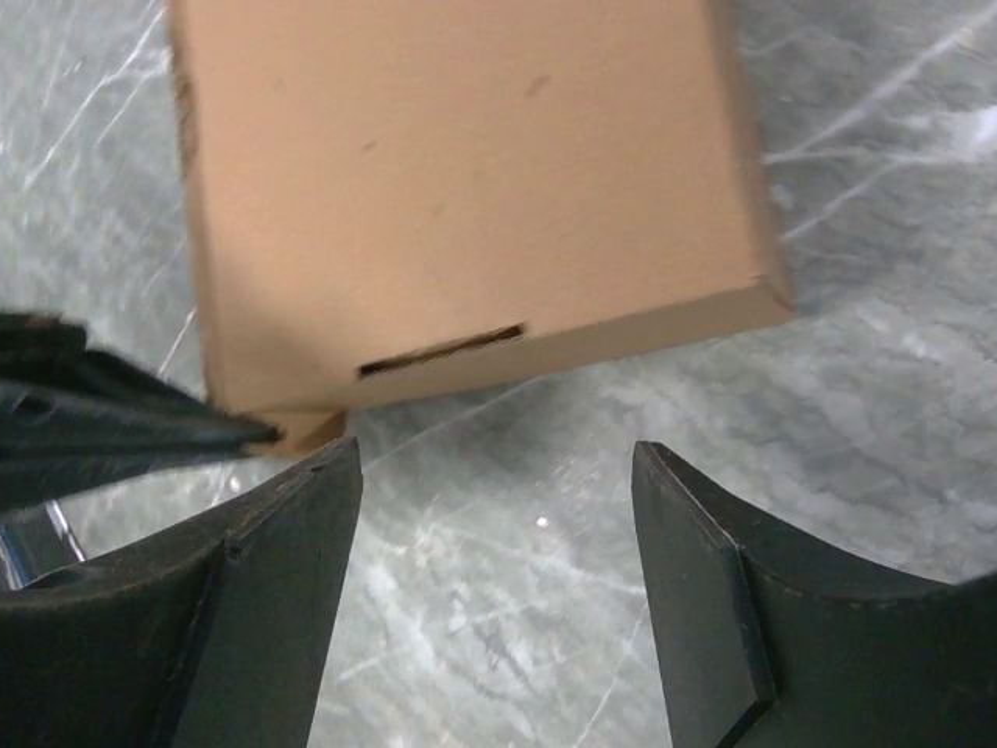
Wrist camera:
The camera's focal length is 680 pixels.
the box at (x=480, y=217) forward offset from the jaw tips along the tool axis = 0.07 m
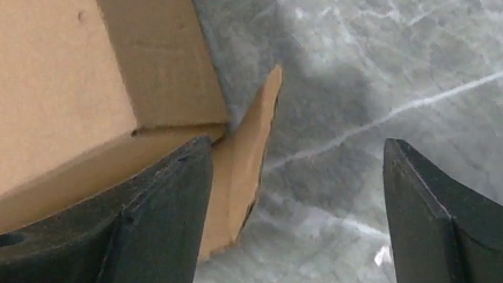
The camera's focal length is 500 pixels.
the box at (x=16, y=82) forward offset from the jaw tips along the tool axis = 0.03 m
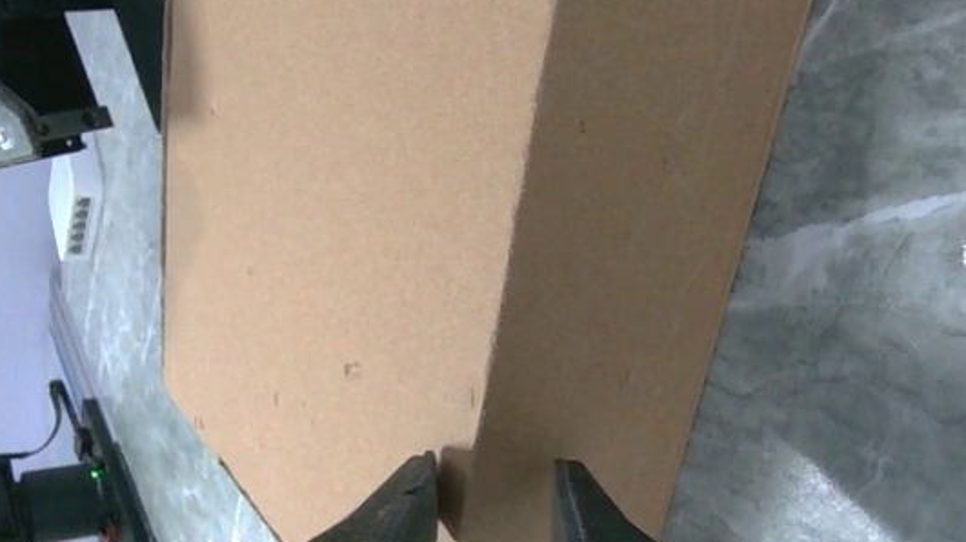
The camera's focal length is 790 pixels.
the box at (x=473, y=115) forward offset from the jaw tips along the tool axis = 0.03 m
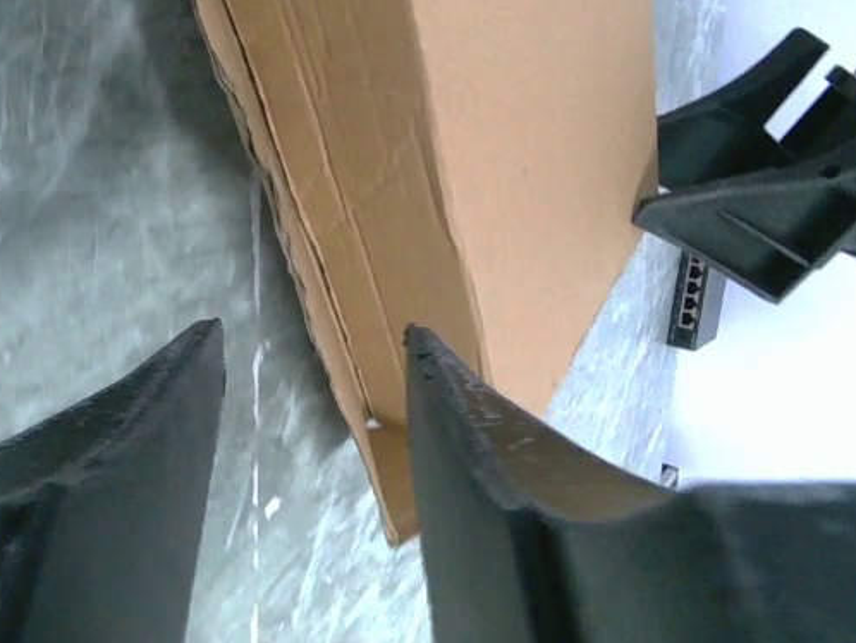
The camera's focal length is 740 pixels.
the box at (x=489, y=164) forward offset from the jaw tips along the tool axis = 0.08 m
